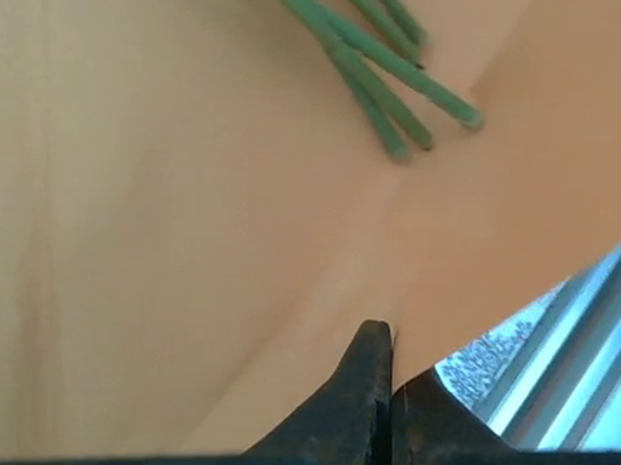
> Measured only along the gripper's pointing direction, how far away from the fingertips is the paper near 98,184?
Around 5.5 cm
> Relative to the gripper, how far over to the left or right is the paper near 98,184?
Left: 8.3 cm
